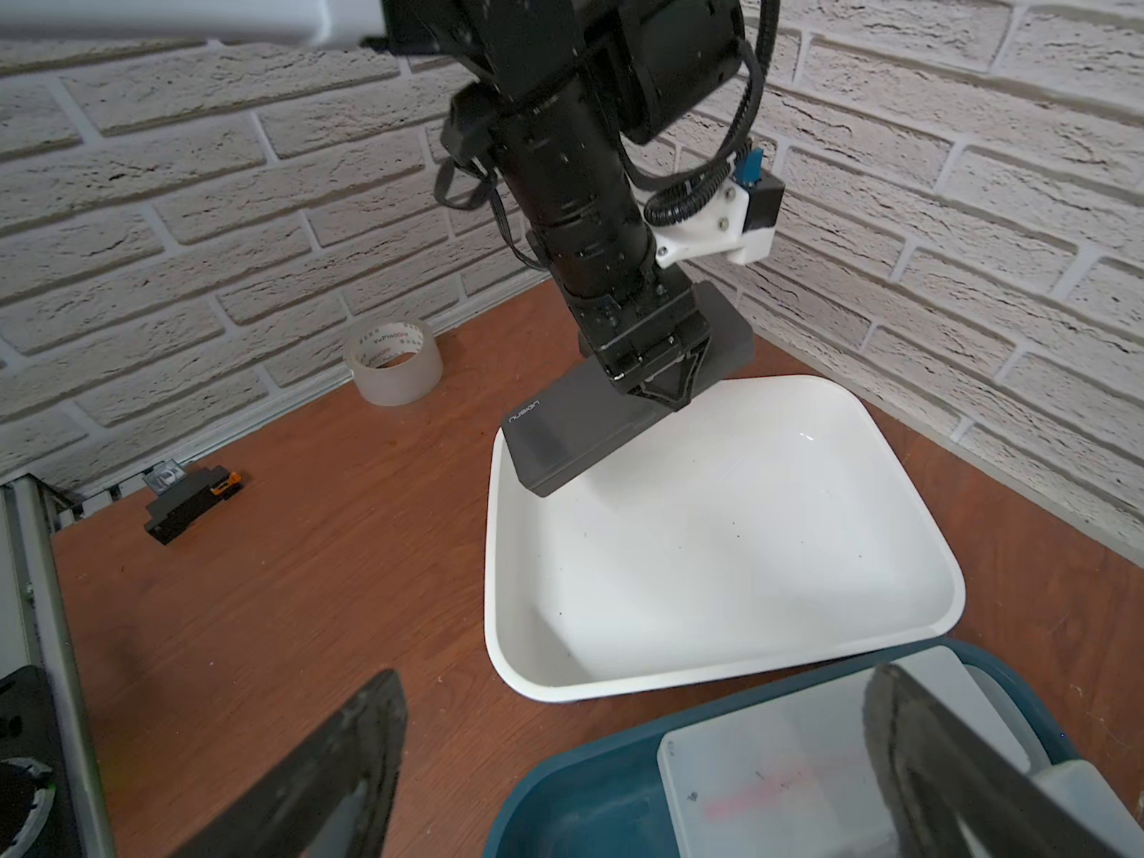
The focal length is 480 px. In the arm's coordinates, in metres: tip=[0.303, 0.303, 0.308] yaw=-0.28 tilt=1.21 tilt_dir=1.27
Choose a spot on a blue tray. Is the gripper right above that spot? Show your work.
Blue tray: at (590, 806)
Where the gripper would land: (616, 838)
Error right in the picture ≈ -0.019 m
Error up in the picture ≈ 0.015 m
Picture right, in the arm's axes = (cos(yaw), sin(yaw)) = (cos(-0.28), sin(-0.28)) = (0.961, -0.276)
Picture up, in the arm's axes = (-sin(yaw), cos(yaw)) = (0.276, 0.961)
Move = error right × picture right + error up × picture up = -0.019 × (0.961, -0.276) + 0.015 × (0.276, 0.961) = (-0.014, 0.020) m
New position = tip + move = (0.303, 0.303) + (-0.014, 0.020) = (0.289, 0.323) m
Length of the move = √((-0.014)² + 0.020²) = 0.024 m
Lined up (within 0.02 m)? 0.024 ≥ 0.02, so no
